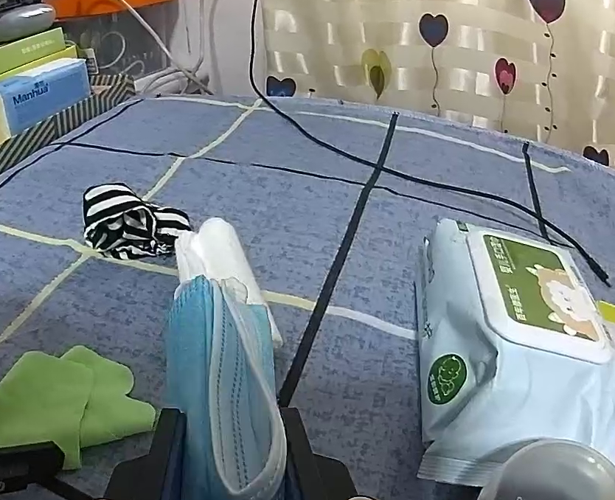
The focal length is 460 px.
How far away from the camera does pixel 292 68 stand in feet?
2.026

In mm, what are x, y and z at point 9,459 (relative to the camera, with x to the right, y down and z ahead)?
(-113, 79, 133)

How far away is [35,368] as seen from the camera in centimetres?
19.3

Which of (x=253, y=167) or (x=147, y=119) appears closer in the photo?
(x=253, y=167)

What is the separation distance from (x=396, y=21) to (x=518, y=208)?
0.311 metres

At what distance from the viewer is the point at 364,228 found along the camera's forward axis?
13.31 inches

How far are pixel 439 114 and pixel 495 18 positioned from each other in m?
0.164

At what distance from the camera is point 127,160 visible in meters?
0.413

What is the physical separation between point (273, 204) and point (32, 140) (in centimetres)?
31.9

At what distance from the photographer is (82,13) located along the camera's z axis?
57.3cm

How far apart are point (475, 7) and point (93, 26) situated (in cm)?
57.2

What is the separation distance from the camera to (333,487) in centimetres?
8.1

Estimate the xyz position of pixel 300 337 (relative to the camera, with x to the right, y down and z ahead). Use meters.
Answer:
(-0.003, 0.047, 0.245)

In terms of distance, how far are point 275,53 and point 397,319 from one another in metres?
0.480

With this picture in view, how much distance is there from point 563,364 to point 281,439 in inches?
5.02

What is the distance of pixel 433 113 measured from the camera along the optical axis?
0.593m

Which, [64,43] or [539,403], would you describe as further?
[64,43]

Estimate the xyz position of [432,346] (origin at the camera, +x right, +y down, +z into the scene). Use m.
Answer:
(0.061, 0.044, 0.210)

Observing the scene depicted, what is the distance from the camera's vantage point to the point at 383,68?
22.76 inches

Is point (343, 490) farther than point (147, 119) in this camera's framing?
No

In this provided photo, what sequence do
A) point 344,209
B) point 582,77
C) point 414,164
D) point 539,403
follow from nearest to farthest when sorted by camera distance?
point 539,403, point 344,209, point 414,164, point 582,77

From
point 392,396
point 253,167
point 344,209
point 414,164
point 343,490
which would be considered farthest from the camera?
point 414,164

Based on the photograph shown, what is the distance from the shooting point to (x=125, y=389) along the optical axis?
0.202 metres
